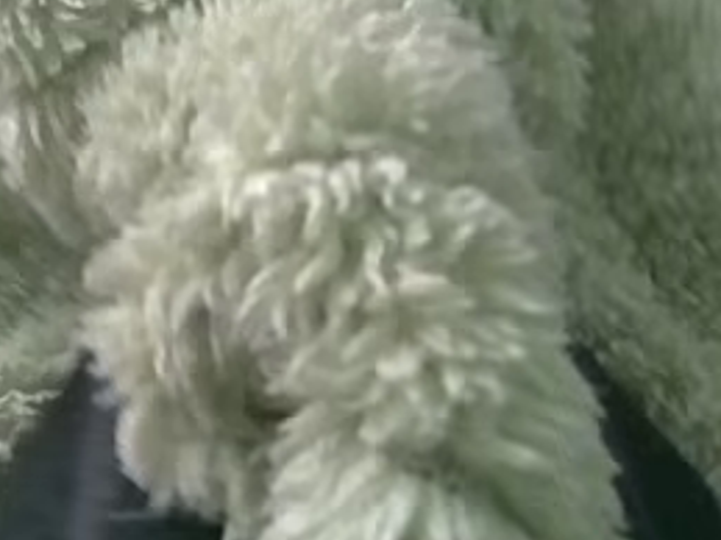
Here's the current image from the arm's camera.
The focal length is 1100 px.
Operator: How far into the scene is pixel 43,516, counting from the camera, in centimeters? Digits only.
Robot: 6.2
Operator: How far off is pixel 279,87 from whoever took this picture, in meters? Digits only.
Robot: 0.064
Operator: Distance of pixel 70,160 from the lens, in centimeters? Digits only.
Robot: 7.9
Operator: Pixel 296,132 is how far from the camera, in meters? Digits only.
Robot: 0.062
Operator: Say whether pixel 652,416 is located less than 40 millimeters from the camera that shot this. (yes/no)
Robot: No
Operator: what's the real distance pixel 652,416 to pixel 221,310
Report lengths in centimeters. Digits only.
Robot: 4.2
